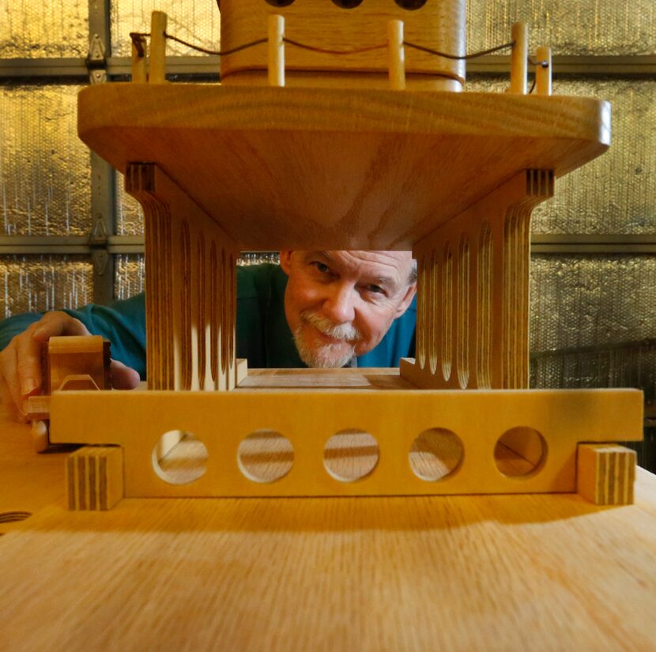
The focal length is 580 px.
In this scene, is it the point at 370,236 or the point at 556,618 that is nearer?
the point at 556,618

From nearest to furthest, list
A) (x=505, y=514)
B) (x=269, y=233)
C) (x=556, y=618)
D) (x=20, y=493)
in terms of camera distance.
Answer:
(x=556, y=618), (x=505, y=514), (x=20, y=493), (x=269, y=233)

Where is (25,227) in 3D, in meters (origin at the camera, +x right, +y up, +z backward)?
(-1.34, 0.44, -2.55)

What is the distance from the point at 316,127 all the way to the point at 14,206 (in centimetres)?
256

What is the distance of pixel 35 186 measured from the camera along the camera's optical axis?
254cm

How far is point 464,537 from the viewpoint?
0.37m

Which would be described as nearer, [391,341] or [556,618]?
[556,618]

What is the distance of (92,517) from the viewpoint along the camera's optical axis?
41cm

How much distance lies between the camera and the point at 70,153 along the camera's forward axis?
2.53 metres

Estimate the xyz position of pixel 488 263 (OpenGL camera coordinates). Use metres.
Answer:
(0.18, 0.07, -0.66)

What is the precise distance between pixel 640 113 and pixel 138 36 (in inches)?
107

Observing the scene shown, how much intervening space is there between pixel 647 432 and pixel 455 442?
242 cm

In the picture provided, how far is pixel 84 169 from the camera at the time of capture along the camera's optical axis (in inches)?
99.8

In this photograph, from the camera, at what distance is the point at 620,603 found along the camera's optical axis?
0.28m

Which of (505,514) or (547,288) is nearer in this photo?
(505,514)

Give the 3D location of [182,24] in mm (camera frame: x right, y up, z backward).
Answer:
(-627, 1304, -2496)

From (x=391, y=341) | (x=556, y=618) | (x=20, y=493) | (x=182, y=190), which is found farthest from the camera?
(x=391, y=341)

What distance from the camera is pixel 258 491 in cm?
44

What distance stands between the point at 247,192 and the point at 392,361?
5.66 feet

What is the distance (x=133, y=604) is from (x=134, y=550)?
0.23 ft

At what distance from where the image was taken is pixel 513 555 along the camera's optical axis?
341mm

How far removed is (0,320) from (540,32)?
2.70 meters

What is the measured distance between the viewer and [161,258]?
1.76 feet
